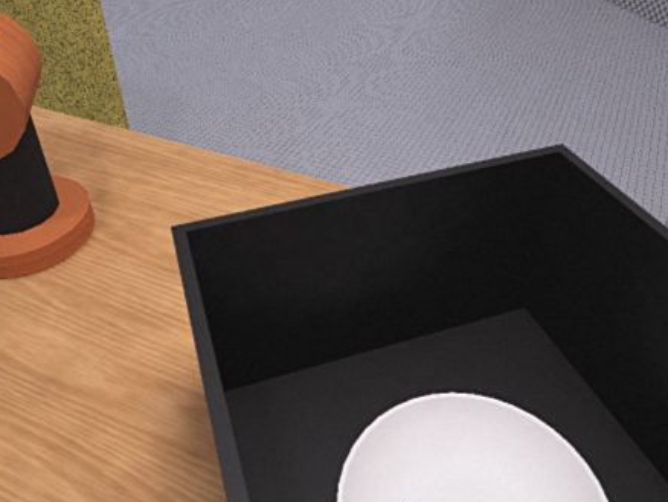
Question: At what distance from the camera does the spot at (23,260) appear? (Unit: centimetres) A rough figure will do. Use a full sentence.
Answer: Seen from the camera, the spot at (23,260) lies at a depth of 61 centimetres.

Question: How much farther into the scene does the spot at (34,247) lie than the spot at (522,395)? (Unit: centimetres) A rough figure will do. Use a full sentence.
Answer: The depth of the spot at (34,247) exceeds that of the spot at (522,395) by 10 centimetres.

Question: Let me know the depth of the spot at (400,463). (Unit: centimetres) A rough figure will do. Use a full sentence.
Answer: By my estimate, the spot at (400,463) is 46 centimetres from the camera.

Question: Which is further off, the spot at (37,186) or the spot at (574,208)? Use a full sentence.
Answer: Of the pair the spot at (37,186) and the spot at (574,208), the one farther out is the spot at (37,186).

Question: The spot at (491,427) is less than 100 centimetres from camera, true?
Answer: Yes

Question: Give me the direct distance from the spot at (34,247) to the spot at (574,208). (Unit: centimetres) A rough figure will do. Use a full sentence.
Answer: The spot at (574,208) lies at a distance from the spot at (34,247) of about 49 centimetres.

